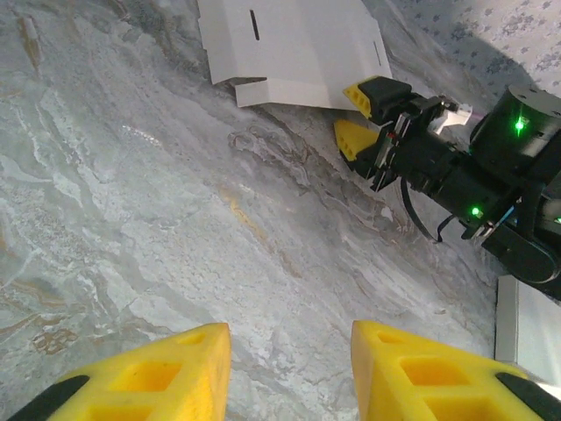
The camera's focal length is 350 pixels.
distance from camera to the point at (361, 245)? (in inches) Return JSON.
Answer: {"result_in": 16.1}
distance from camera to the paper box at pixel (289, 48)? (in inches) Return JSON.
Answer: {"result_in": 15.5}
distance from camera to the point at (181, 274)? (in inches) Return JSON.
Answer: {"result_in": 11.6}
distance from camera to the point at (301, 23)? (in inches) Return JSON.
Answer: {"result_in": 16.4}
